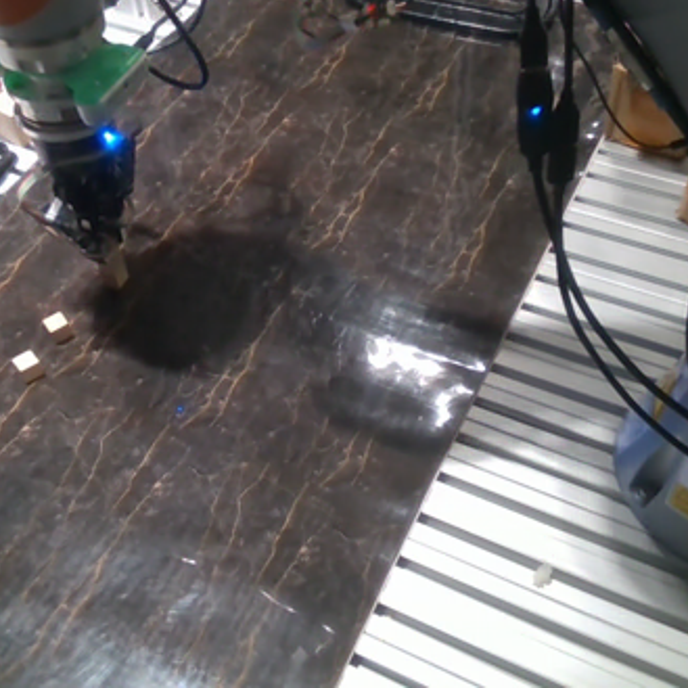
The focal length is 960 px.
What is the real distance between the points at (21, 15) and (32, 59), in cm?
4.5
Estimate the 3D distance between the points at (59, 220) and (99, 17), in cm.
19.6
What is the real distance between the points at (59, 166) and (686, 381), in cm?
55.7
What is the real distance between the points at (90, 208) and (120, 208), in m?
0.056
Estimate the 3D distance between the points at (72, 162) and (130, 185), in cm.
11.9
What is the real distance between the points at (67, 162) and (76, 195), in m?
0.044
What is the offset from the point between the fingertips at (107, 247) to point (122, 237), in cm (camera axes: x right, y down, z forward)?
1.5, -1.1, 0.2
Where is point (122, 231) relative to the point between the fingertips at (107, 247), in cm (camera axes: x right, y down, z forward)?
1.6, -1.7, -0.5
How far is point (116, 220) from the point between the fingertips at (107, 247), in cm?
3.3
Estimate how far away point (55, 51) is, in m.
0.754
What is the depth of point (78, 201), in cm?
89.8
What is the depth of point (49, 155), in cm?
85.5
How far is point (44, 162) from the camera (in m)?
0.867
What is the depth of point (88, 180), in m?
0.902
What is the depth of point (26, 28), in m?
0.730
